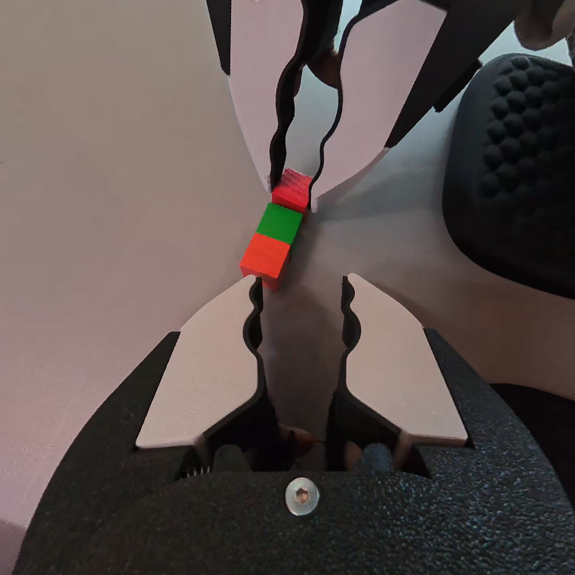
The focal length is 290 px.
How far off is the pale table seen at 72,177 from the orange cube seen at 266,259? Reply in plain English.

I get 13.4 cm.

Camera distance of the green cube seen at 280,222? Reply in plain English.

It's roughly 15.5 cm from the lens.

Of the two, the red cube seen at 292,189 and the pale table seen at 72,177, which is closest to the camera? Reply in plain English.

Looks like the red cube.

